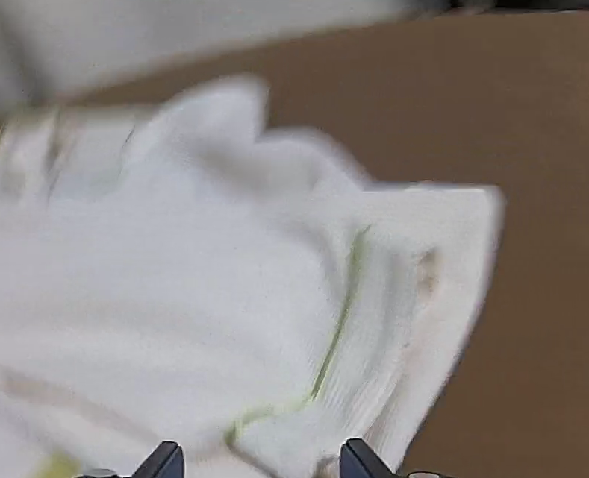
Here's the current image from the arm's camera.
Distance from camera to the point at 73,25 minus distance to the point at 449,368: what is it?
1: 144 mm
2: 437 mm
3: 83 mm
4: 251 mm
2: 437 mm
How much further away from here is the point at 88,41 than the point at 136,319?
1: 430 mm
2: 284 mm
1: 430 mm
what depth is the point at 470,468 at
1: 181 mm
2: 282 mm
1: 181 mm
Please report the distance between the lens and the point at 248,98.
1: 389 mm
2: 266 mm
3: 182 mm
4: 568 mm
1: 389 mm
In this picture, how far from the camera is the point at 198,107?
1: 382 mm
2: 270 mm
1: 382 mm
what is distance between the point at 198,107 and the point at 449,368
1: 150 mm
2: 259 mm
3: 87 mm
2: 259 mm
